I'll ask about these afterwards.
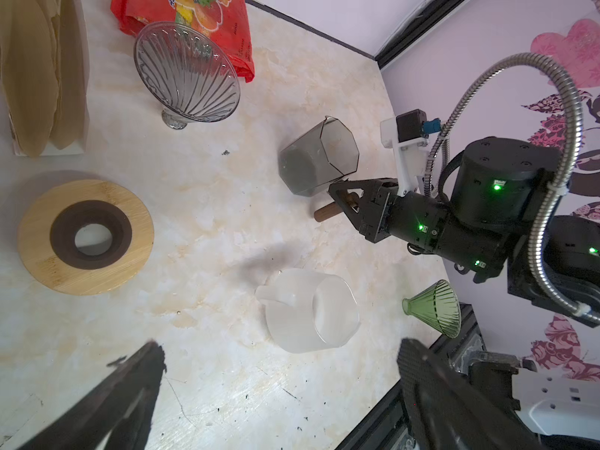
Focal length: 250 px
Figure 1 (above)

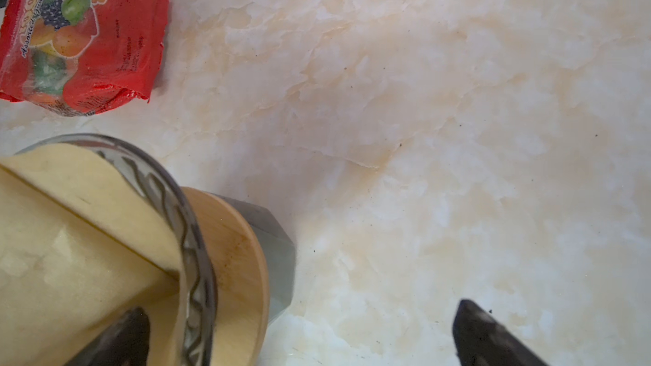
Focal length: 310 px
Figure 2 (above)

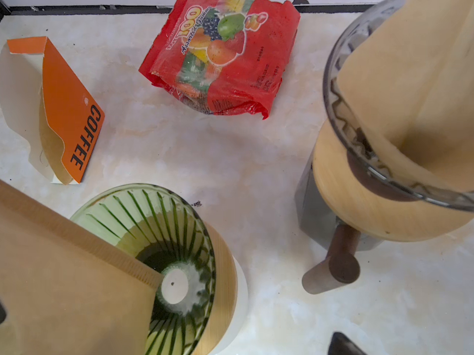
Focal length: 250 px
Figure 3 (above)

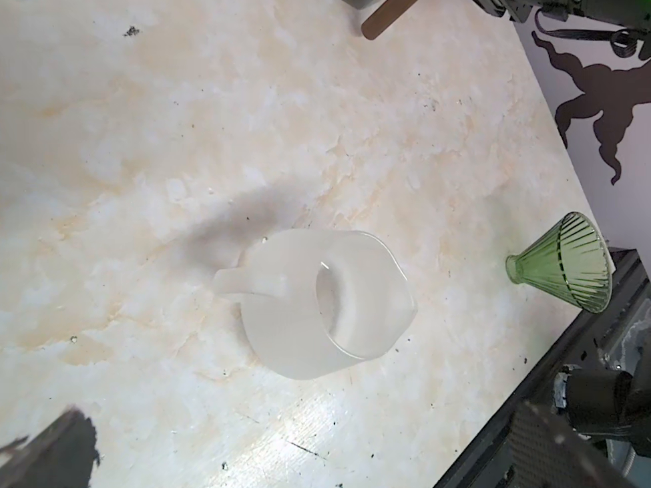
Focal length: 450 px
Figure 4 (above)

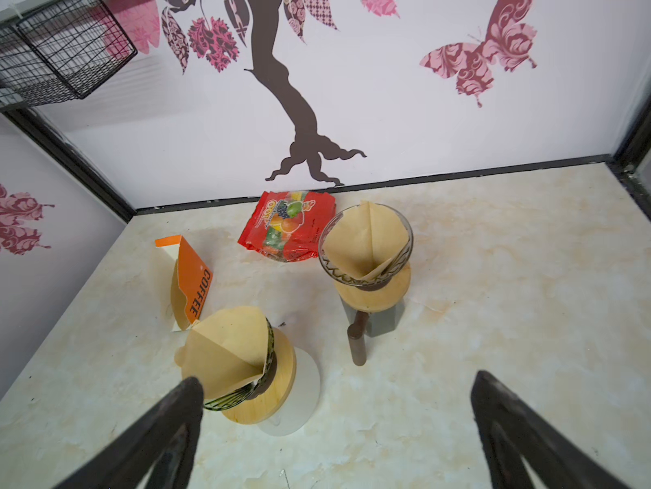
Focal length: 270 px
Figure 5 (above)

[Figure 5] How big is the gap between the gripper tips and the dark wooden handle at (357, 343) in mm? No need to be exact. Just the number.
246
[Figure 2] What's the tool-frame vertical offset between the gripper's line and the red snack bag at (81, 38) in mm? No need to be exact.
37 up
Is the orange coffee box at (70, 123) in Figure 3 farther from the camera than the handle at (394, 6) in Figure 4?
No.
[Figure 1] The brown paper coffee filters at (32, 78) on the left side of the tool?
Yes.
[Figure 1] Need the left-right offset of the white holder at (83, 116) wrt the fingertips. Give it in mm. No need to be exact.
187 to the left
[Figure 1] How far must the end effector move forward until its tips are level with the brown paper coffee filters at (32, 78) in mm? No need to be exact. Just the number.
164
